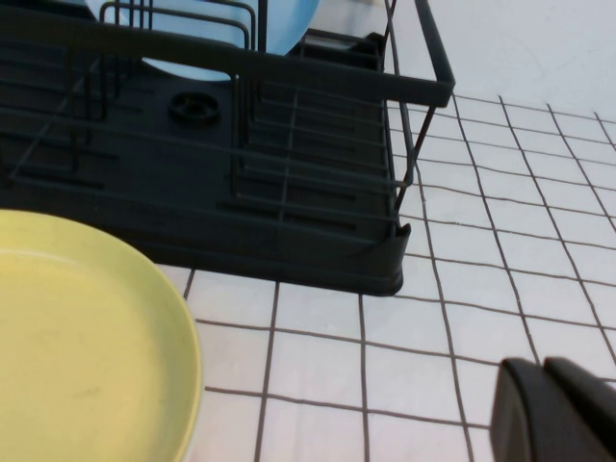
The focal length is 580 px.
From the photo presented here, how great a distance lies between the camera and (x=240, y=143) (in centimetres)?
41.6

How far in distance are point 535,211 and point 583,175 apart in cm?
9.0

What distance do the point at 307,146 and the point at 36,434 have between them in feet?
0.958

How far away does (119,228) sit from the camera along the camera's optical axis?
350 mm

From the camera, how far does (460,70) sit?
0.594m

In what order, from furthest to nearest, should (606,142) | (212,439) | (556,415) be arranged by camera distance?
(606,142) → (212,439) → (556,415)

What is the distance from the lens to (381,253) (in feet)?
1.157

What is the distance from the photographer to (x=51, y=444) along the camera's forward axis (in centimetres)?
24.9

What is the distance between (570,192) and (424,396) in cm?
27.2

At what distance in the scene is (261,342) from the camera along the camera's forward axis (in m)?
0.322

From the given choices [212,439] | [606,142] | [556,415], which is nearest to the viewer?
[556,415]

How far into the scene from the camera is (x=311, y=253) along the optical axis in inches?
14.07

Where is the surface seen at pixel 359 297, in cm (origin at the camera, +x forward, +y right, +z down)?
(36.1, 3.7, 3.8)

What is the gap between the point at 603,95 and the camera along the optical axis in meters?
0.604

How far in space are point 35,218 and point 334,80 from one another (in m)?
0.162

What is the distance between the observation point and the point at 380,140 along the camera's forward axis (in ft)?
1.617

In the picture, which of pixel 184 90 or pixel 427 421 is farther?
pixel 184 90

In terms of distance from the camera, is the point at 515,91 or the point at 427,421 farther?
the point at 515,91

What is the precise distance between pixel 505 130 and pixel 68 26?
16.37 inches

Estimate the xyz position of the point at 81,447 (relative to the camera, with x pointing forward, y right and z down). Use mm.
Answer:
(250, -93, 89)

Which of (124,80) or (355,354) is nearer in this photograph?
(355,354)

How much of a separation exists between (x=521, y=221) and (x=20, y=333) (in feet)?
1.160

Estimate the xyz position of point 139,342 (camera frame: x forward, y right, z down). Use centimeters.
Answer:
(28.4, -7.8, 5.1)
